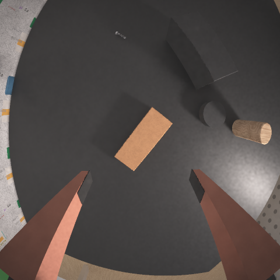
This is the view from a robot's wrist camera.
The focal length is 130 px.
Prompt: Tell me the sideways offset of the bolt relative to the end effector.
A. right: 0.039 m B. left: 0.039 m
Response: B. left: 0.039 m

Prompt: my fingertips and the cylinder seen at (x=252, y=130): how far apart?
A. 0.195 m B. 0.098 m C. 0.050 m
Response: A. 0.195 m

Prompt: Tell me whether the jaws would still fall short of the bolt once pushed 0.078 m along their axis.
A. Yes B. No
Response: A. Yes

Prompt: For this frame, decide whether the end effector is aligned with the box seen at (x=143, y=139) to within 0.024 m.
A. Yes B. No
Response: A. Yes

